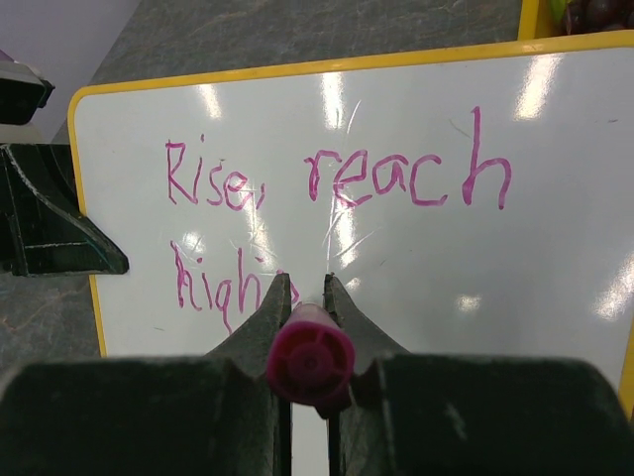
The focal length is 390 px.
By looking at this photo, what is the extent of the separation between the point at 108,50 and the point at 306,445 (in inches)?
30.31

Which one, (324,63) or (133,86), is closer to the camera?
(324,63)

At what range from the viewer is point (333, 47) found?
0.466m

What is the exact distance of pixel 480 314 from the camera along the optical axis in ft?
0.590

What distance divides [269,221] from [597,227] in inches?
6.20

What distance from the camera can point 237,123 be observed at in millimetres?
223

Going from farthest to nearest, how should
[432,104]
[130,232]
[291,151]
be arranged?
[130,232], [291,151], [432,104]

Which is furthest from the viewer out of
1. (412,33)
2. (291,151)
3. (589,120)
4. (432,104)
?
(412,33)

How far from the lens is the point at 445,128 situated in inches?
6.83

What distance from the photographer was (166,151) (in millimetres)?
250

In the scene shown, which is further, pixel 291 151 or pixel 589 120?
pixel 291 151

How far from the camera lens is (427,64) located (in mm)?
172

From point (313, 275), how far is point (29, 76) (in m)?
0.274

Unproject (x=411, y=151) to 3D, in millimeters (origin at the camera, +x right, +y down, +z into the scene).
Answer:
(45, -41, 183)

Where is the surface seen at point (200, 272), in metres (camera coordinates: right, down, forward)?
(-0.077, 0.022, 0.259)

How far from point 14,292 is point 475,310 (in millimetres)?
593

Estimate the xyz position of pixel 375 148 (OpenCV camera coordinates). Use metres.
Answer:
(0.030, -0.044, 0.190)

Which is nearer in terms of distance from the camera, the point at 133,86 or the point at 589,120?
the point at 589,120

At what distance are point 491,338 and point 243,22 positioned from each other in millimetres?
557

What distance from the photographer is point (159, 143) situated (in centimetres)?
25.1

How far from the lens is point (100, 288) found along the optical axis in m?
0.308

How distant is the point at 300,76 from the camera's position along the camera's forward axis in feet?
0.658

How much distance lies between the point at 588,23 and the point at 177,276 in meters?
0.346
